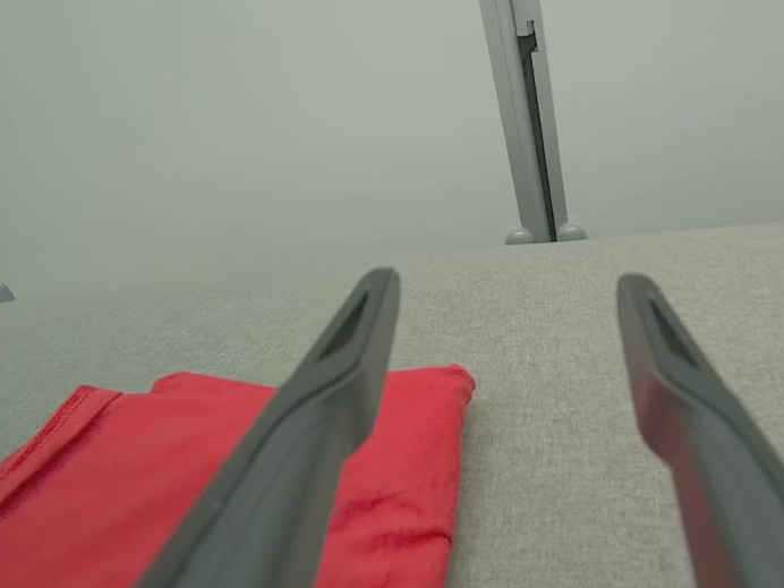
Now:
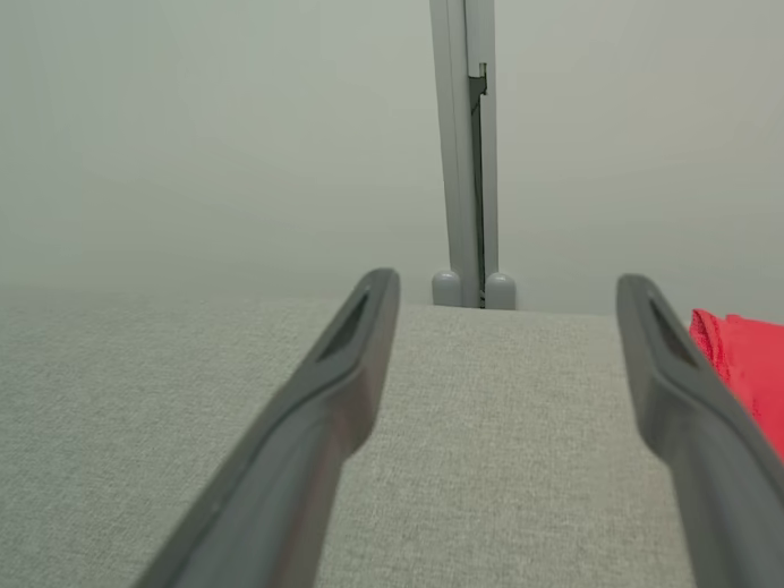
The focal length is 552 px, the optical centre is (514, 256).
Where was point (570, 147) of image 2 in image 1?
[623, 88]
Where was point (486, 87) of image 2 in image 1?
[536, 44]
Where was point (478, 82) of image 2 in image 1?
[527, 40]
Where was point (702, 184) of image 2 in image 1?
[758, 104]
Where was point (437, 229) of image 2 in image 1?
[504, 188]
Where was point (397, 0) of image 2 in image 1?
out of view
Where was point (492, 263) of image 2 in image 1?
[561, 215]
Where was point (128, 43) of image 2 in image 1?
[201, 56]
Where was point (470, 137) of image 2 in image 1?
[525, 94]
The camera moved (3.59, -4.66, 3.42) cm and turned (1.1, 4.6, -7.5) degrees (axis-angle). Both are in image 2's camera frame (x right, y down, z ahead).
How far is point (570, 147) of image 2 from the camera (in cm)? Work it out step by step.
Same point in image 1: (623, 88)
Lens distortion: small
Corrected for the turn = (623, 88) rotated by (-1.1, -4.6, 7.5) degrees = (597, 114)
Parallax in y = 114 - 147 = -33 px
Pixels from centre = 114 - 256 = -142 px
Depth = (focal length × move down - pixels from centre × move ahead) / parallax = (552 × (-4.66) - (-142) × 3.42) / (-33) = (-2572.32 - (-485.64)) / (-33) = -2086.68 / (-33) = 63.2 cm
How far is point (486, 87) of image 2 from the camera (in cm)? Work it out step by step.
Same point in image 1: (536, 44)
Lens distortion: small
Corrected for the turn = (536, 44) rotated by (-1.1, -4.6, 7.5) degrees = (518, 58)
Parallax in x = 518 - 486 = 32 px
Pixels from centre = 518 - 514 = 4 px
Depth = (focal length × move right - pixels from centre × move ahead) / parallax = (552 × 3.59 - 4 × 3.42) / 32 = (1981.68 - 13.68) / 32 = 1968 / 32 = 61.5 cm
